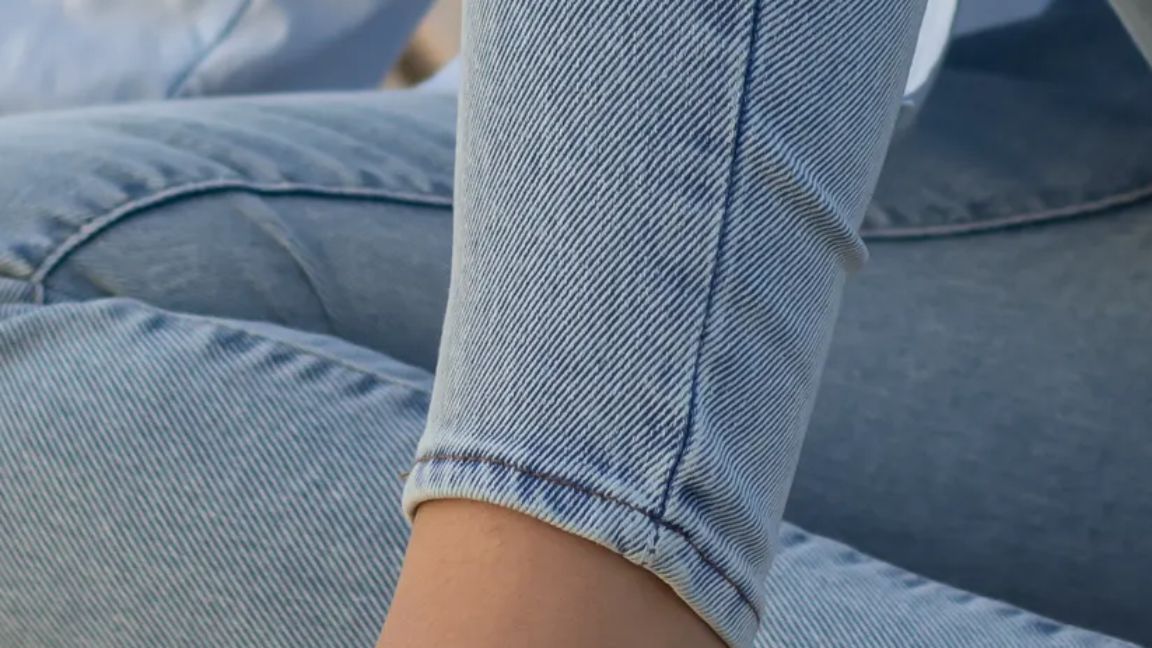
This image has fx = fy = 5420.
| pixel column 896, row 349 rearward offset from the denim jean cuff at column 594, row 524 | 0.31 meters. |
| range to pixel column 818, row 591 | 1.32 meters. |
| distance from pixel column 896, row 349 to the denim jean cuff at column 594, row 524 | 0.32 meters. |
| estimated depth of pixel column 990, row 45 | 1.48 meters. |
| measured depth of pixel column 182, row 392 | 1.33 meters. |
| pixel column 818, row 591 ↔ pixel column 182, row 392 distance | 0.16 meters. |
